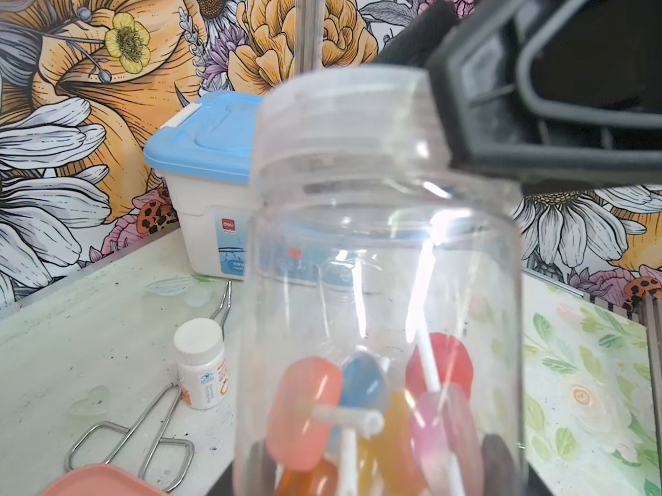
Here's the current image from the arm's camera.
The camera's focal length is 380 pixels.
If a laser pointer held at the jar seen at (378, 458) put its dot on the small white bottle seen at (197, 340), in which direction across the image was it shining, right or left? left
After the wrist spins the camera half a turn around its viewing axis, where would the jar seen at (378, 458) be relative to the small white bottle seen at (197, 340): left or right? left
